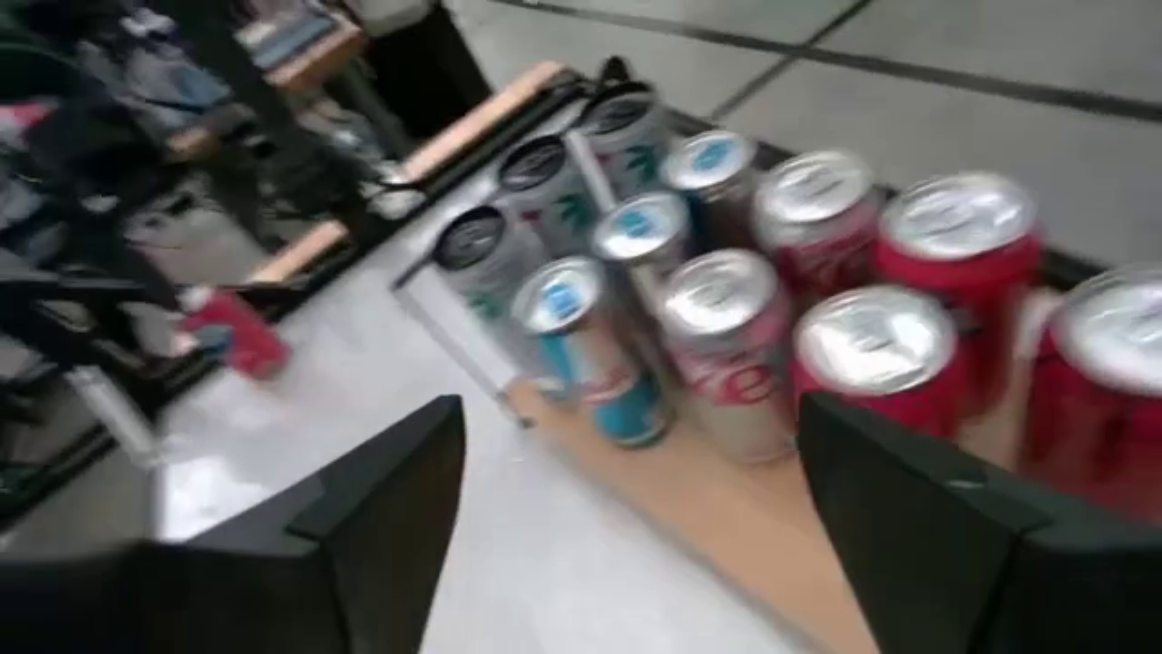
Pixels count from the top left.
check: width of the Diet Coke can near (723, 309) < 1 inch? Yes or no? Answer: no
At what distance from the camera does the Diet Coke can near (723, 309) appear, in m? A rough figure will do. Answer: Its depth is about 0.28 meters.
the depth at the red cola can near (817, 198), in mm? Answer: Roughly 299 millimeters.
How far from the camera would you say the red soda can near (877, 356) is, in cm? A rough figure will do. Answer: Depth: 23 centimeters.
